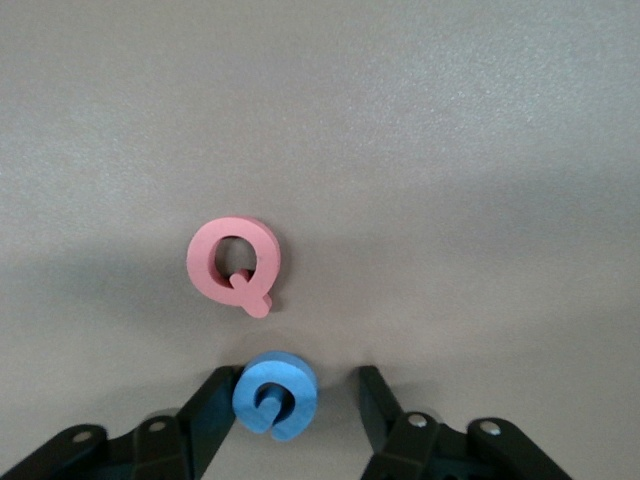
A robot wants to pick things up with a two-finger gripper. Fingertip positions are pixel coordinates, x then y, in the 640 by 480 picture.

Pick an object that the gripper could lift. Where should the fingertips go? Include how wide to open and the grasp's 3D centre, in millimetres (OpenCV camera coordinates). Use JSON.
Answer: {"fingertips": [[165, 246], [308, 271]], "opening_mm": 54, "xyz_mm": [-32, 7, 143]}

